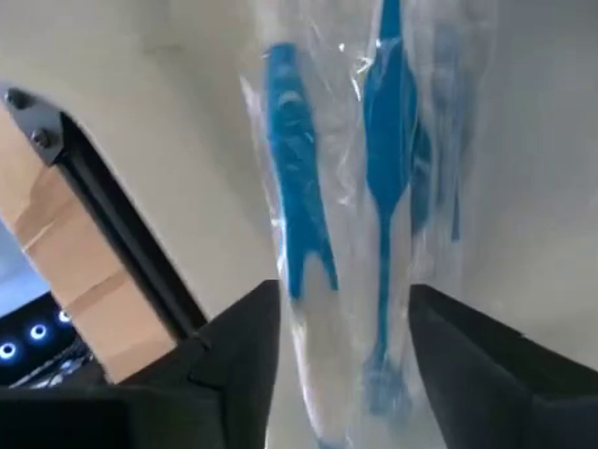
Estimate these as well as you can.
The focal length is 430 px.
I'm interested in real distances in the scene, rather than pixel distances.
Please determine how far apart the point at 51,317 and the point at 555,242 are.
1882 mm
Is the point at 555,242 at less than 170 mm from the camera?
yes
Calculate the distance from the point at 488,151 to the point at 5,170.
264 mm
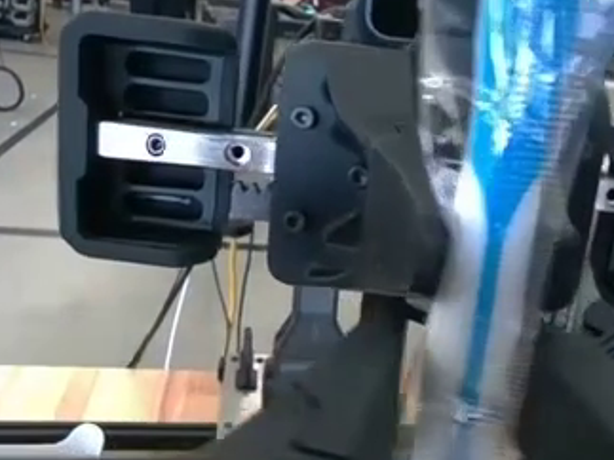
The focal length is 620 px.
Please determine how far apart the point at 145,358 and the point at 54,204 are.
1267 mm
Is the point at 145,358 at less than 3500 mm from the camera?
yes
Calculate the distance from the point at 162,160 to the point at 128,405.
607 mm
